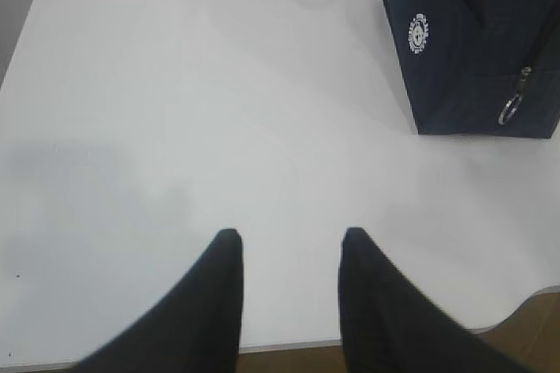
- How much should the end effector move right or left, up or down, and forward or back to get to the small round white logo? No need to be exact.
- right by 11 cm, up by 1 cm, forward by 32 cm
